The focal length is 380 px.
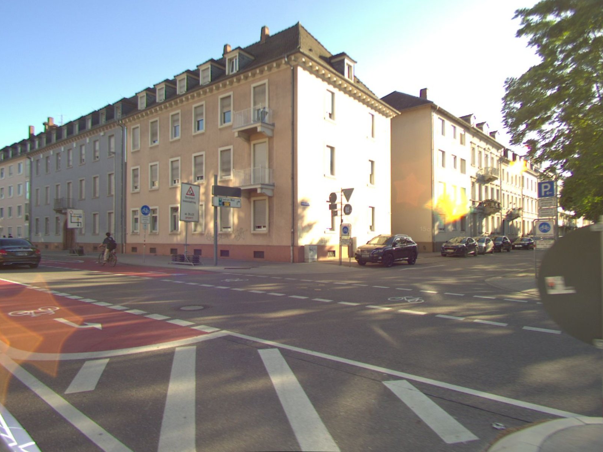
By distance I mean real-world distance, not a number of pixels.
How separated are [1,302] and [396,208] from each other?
32.4 meters

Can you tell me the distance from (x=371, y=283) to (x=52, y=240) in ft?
136

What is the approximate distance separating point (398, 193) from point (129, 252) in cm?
2482

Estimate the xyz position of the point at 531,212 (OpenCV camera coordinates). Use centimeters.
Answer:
(3839, -219, 6352)

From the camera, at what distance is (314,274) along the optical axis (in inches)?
626

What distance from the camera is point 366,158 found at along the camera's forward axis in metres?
27.2

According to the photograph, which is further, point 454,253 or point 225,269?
point 454,253

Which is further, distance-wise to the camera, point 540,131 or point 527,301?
point 540,131

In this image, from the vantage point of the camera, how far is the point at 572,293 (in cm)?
1012

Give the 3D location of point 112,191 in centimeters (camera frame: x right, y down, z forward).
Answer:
(-1693, -304, 3342)

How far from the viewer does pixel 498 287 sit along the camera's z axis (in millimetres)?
11467

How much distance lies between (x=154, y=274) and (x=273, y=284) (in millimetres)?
5955

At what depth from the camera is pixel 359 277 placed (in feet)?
47.9

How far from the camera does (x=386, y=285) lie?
11563 millimetres

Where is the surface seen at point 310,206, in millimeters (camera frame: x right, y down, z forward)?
(496, -1093, 21571)

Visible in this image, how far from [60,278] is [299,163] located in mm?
12536

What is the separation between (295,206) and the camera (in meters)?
20.7

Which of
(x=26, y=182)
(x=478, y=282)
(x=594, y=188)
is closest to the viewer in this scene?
(x=478, y=282)

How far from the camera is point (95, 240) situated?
34987 millimetres

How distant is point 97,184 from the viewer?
35.2 meters

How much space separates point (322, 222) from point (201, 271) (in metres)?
8.67

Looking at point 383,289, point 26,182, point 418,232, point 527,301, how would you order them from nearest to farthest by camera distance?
point 527,301
point 383,289
point 418,232
point 26,182

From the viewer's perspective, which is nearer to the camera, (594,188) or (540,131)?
(540,131)
